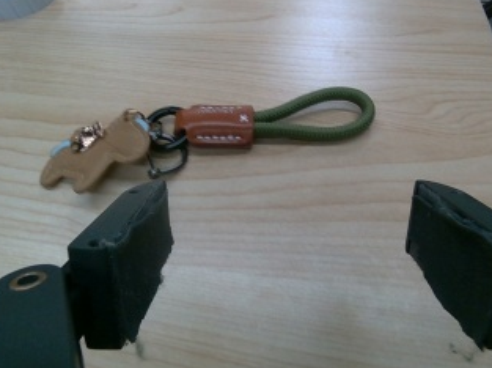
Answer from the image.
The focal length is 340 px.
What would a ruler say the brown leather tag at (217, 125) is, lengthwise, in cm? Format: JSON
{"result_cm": 3.7}
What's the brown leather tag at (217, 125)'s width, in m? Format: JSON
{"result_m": 0.021}
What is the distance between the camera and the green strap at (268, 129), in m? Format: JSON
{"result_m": 0.171}
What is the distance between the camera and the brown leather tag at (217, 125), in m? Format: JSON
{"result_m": 0.166}
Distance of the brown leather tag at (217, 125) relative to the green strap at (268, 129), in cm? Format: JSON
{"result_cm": 2.5}
